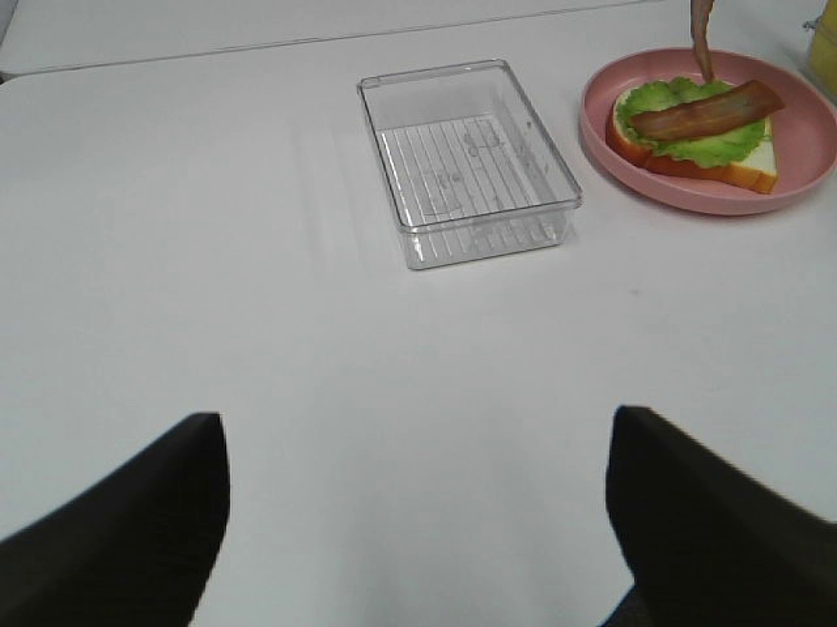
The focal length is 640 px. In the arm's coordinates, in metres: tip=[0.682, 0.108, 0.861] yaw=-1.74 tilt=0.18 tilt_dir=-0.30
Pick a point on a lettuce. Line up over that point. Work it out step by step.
Lettuce: at (730, 146)
Going straight down, the gripper lands at: (397, 252)
Gap right in the picture ≈ 0.227 m
Gap up in the picture ≈ 0.070 m
Picture right, in the arm's axes = (cos(yaw), sin(yaw)) = (cos(-1.74), sin(-1.74)) = (-0.168, -0.986)
Picture up, in the arm's axes = (-sin(yaw), cos(yaw)) = (0.986, -0.168)
Move = gap right * picture right + gap up * picture up = 0.227 * (-0.168, -0.986) + 0.070 * (0.986, -0.168) = (0.031, -0.236) m
New position = tip + move = (0.682, 0.108) + (0.031, -0.236) = (0.713, -0.128) m
Length of the move = sqrt(0.031^2 + (-0.236)^2) = 0.238 m
Lined up already (within 0.02 m)? 0.238 >= 0.02, so no
